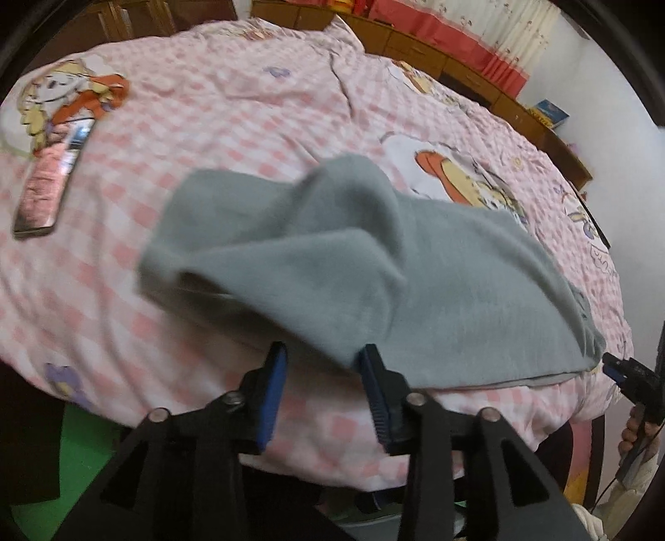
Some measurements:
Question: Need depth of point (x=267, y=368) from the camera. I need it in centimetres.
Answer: 9.4

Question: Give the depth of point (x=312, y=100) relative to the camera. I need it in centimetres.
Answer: 33.7

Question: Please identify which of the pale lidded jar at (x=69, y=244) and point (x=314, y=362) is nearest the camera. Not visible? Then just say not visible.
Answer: not visible

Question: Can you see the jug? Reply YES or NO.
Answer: NO

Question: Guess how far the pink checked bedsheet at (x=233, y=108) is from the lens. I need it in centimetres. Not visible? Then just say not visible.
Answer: 26.5

